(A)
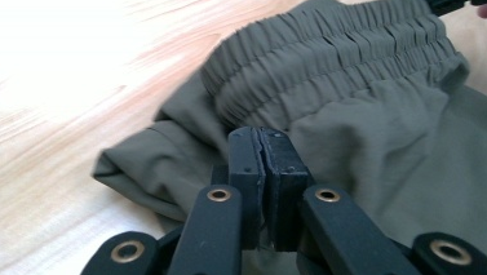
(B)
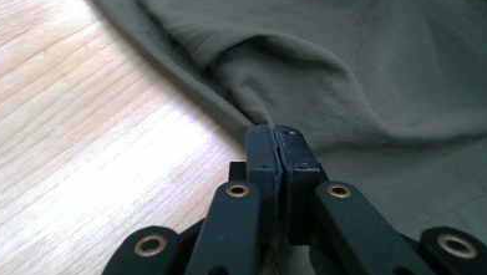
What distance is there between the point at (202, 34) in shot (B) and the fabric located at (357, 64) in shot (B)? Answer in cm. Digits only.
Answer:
7.7
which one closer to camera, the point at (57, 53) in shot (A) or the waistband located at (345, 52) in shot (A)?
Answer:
waistband located at (345, 52) in shot (A)
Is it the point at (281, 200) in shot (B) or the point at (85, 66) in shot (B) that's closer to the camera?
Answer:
point at (281, 200) in shot (B)
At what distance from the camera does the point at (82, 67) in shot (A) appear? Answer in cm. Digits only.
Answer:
20.4
